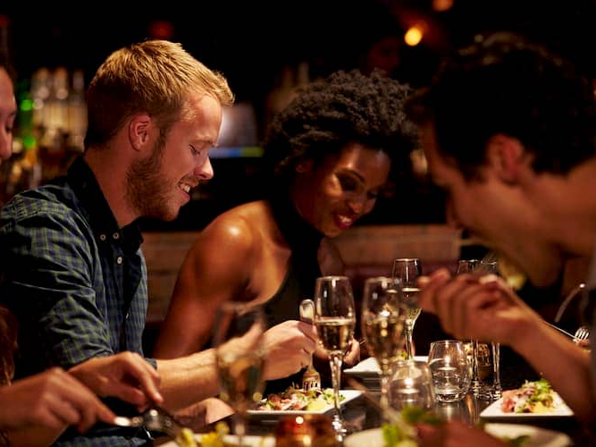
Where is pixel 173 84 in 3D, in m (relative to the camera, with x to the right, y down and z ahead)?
(-0.33, -0.37, 2.61)

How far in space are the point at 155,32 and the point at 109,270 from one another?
4.91 m

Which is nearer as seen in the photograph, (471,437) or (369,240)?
(471,437)

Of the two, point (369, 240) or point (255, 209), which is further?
point (369, 240)

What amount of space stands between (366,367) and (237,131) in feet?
13.8

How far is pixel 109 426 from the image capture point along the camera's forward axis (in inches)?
89.7

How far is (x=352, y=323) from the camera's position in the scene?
2.04 metres

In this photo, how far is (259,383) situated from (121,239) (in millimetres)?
1098

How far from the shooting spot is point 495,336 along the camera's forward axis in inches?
66.3

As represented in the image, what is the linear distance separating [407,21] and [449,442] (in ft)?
19.4

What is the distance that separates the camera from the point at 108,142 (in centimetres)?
257

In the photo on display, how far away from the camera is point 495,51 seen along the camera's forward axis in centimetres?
161

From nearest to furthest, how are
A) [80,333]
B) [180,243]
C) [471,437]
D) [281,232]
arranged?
[471,437] < [80,333] < [281,232] < [180,243]

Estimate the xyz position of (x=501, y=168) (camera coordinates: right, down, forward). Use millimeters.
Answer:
(333, -90, 1593)

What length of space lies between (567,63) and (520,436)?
63 centimetres

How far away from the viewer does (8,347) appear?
2.08m

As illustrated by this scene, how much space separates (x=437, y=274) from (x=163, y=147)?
1.13m

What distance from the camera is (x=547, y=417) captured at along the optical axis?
6.91ft

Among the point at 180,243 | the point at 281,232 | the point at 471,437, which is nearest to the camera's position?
the point at 471,437

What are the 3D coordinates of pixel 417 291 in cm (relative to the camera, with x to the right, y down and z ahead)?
(32, 18, 262)

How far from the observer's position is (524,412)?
2.15m

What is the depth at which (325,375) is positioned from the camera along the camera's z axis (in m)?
3.14

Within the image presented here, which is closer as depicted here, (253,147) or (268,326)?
(268,326)
